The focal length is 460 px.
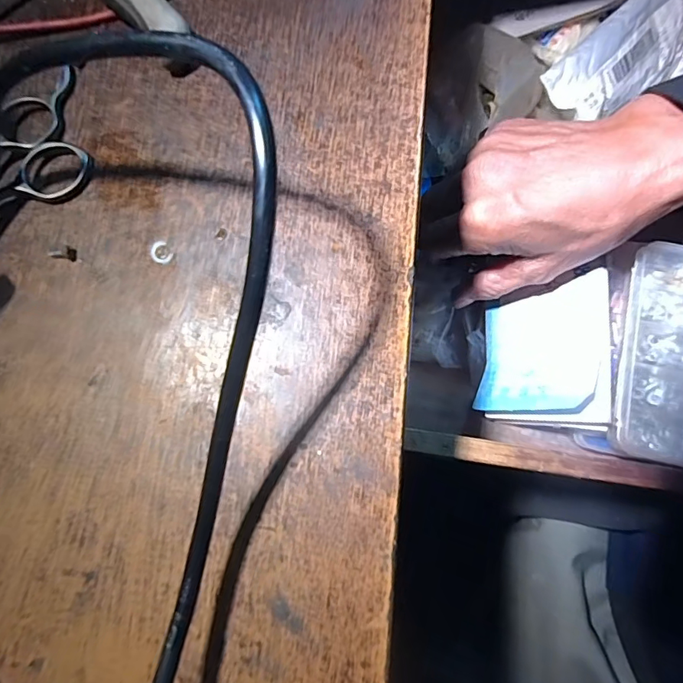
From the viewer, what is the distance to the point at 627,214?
22.8 centimetres

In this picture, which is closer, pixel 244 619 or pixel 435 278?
pixel 244 619

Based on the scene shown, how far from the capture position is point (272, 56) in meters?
0.195

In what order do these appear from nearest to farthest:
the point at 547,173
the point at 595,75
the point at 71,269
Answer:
the point at 71,269 → the point at 547,173 → the point at 595,75

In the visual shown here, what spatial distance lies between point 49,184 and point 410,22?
0.544 ft

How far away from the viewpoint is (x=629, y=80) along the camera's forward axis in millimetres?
295

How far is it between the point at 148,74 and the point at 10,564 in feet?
0.654

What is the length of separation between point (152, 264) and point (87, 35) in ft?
0.379

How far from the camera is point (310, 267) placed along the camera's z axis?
17.7 centimetres

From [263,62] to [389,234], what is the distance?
0.094 m

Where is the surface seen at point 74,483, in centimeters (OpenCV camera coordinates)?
(-9.6, 5.1, 16.4)

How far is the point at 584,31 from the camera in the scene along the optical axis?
321 mm

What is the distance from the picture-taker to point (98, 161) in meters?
0.190

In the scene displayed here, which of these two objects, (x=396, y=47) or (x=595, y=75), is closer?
(x=396, y=47)

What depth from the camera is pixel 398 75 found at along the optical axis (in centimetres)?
19.0

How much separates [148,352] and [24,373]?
0.048 meters

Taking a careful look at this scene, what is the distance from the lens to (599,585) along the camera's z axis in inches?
14.76

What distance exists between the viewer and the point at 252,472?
0.162 metres

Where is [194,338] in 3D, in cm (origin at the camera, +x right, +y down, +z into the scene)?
(-5.6, -0.1, 17.4)

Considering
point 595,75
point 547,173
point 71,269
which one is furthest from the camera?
point 595,75

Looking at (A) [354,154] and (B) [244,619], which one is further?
(A) [354,154]

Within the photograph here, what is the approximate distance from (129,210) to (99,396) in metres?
0.075

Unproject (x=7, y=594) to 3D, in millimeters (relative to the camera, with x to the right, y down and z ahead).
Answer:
(-115, 87, 156)
